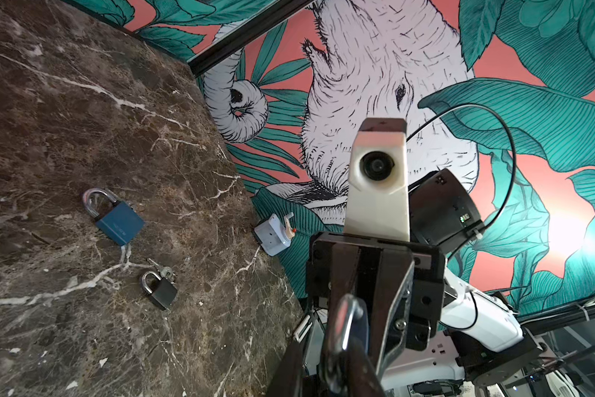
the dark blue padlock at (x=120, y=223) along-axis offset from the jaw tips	218 mm
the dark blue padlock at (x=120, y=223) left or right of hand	left
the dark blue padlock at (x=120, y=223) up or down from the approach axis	down
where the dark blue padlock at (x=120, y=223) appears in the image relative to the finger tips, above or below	above
